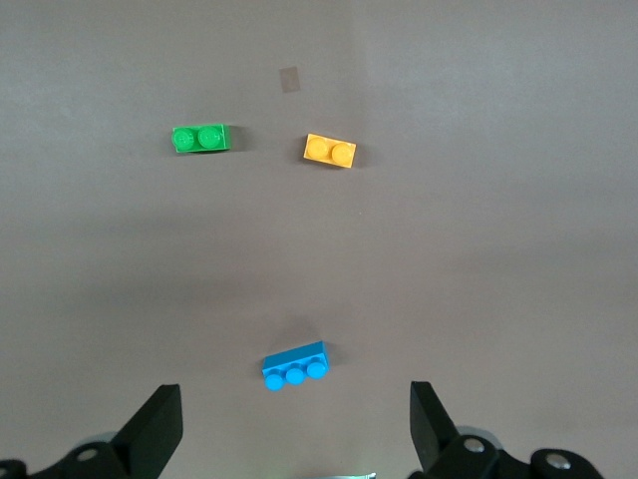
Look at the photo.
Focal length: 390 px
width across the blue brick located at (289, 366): 5.1 centimetres
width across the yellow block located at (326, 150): 3.2 centimetres
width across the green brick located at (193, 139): 3.1 centimetres
